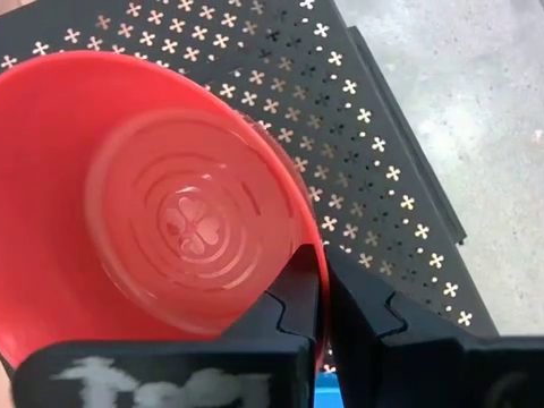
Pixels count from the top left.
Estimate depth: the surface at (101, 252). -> 15.6 cm
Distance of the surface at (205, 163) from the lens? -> 14.1 cm
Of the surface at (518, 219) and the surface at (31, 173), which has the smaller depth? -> the surface at (31, 173)
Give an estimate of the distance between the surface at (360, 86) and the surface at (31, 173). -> 14.6 cm
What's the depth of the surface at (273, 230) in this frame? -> 14.1 cm
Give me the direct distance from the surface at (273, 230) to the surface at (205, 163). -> 3.6 cm
